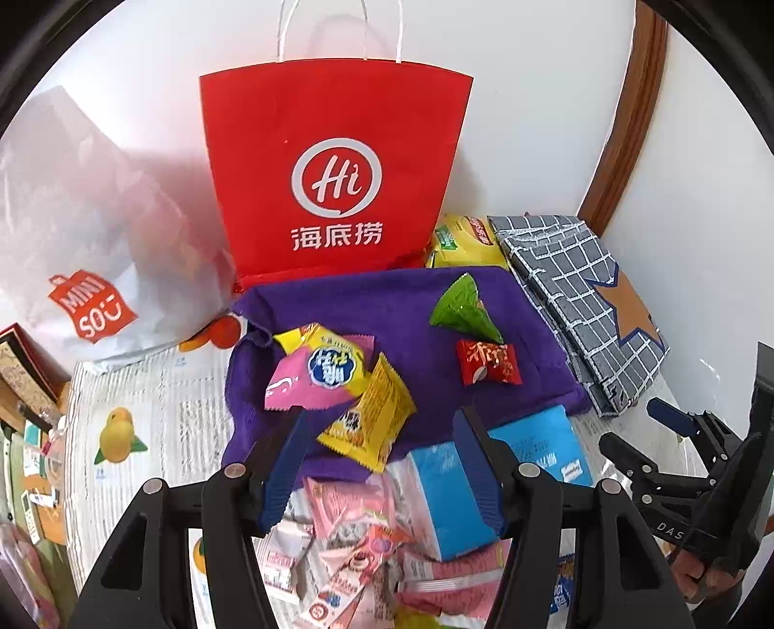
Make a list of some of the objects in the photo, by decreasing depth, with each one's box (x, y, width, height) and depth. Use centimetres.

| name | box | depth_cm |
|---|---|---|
| gray checkered fabric pouch | [490, 216, 178, 200] | 40.4 |
| yellow snack bag | [426, 215, 83, 55] | 38.7 |
| purple towel | [223, 267, 367, 214] | 35.5 |
| green snack packet | [429, 273, 75, 71] | 31.9 |
| red snack packet | [457, 339, 65, 47] | 29.6 |
| red paper bag | [200, 59, 272, 228] | 22.8 |
| yellow snack bag | [317, 354, 100, 119] | 21.2 |
| blue snack bag | [411, 405, 182, 156] | 20.8 |
| pink snack bag | [304, 475, 91, 64] | 19.8 |

